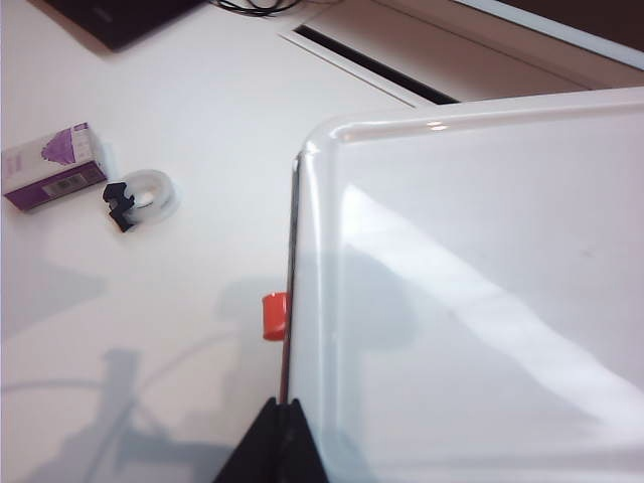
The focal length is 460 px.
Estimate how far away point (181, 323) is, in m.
0.306
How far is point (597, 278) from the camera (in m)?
0.122
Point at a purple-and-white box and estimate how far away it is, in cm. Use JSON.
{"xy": [47, 168], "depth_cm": 36.7}
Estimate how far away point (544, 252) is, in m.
0.127
